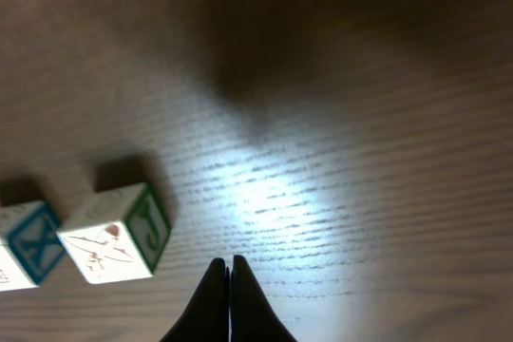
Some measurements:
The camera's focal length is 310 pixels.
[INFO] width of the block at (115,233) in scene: 0.04 meters
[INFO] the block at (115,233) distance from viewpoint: 0.12 meters
